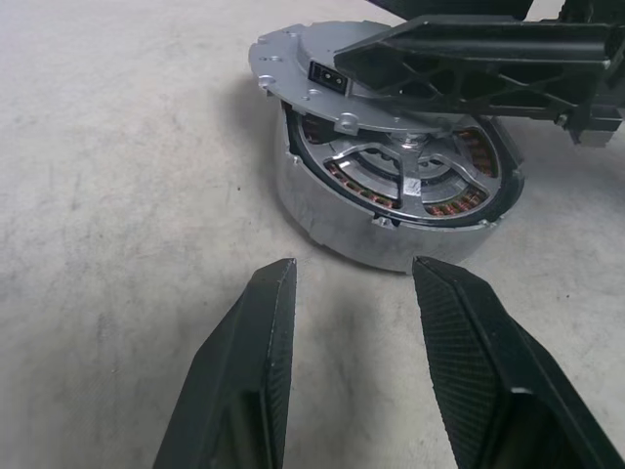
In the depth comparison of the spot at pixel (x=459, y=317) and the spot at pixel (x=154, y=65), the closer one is the spot at pixel (x=459, y=317).
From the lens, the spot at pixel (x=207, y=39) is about 198 mm away.
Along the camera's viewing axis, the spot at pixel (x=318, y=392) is 96 mm out.
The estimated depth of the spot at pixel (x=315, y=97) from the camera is 120 mm.
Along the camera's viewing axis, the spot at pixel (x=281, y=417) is 82 mm out.
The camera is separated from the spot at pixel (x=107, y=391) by 91 mm.
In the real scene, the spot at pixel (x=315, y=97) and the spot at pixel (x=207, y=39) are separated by 113 mm, point to point.
